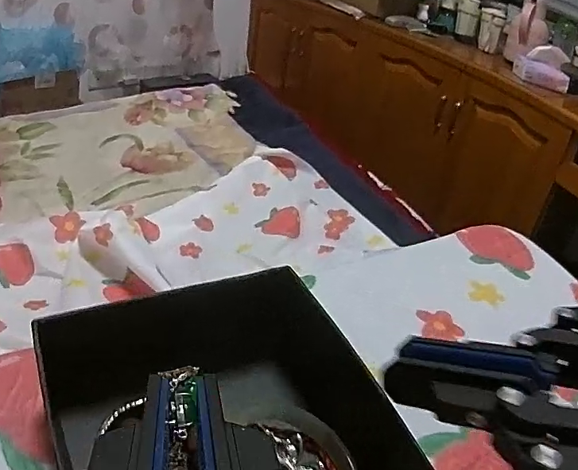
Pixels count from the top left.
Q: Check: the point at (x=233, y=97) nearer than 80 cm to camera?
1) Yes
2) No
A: 2
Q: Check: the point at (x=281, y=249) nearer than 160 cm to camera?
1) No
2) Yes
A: 2
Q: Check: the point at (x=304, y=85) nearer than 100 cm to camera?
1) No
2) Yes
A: 1
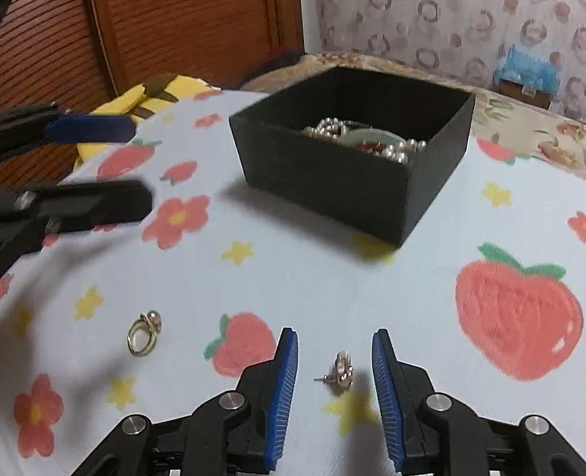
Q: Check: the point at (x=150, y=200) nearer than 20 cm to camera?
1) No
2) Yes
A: 2
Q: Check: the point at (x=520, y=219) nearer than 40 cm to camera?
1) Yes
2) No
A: 1
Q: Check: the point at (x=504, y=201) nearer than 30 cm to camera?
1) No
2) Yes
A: 2
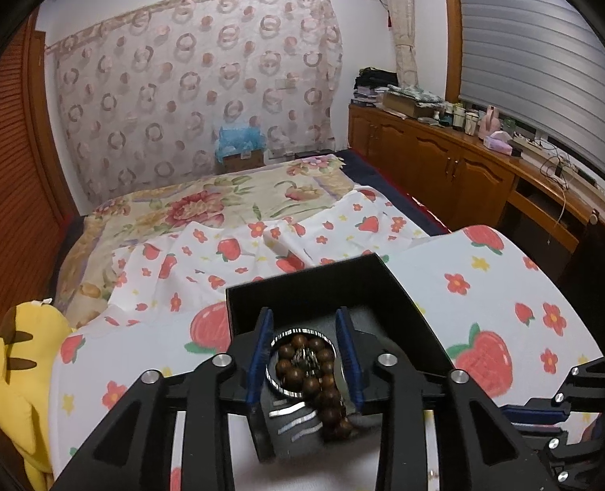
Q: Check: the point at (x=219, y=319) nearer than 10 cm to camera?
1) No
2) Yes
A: 1
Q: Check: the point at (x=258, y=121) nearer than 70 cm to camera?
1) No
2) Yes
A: 1
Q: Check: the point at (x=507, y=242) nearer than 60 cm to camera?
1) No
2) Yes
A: 2
